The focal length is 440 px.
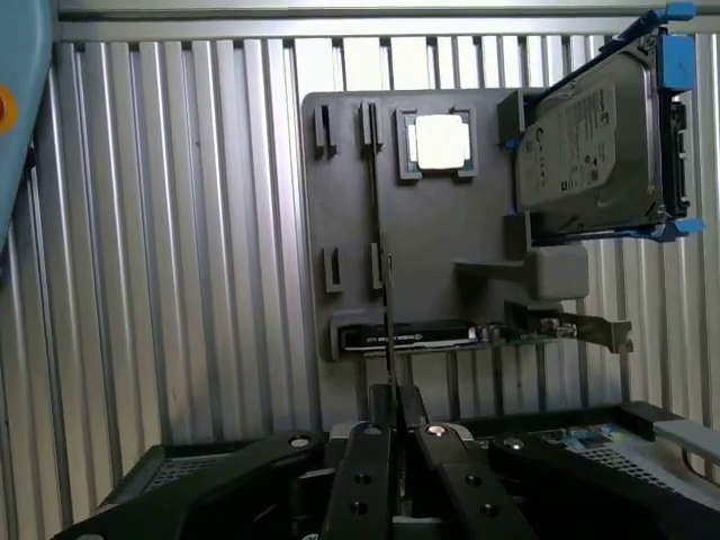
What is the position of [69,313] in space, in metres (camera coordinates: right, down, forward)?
(-0.227, 0.030, 0.343)

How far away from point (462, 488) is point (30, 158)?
1.291 feet

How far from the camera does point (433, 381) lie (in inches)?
15.07

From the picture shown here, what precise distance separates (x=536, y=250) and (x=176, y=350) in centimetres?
28.0

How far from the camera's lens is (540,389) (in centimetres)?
39.3

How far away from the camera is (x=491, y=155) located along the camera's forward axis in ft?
1.205

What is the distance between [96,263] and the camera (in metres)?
0.345

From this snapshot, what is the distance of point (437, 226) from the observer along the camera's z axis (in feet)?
1.195

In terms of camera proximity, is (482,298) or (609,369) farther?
(609,369)

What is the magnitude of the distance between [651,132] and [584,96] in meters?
0.059

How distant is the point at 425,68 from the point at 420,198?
11.0 centimetres

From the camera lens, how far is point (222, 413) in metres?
0.362

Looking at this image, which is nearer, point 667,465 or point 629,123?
point 629,123

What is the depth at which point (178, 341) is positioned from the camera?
14.01 inches

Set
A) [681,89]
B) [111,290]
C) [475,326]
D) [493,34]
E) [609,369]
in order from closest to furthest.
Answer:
[681,89]
[475,326]
[111,290]
[493,34]
[609,369]

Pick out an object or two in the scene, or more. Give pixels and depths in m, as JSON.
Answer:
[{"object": "grey holder", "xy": [339, 191], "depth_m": 0.354}]

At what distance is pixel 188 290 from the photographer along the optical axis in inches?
13.88

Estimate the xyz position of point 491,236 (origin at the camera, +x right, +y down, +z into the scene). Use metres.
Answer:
(0.110, -0.032, 0.370)
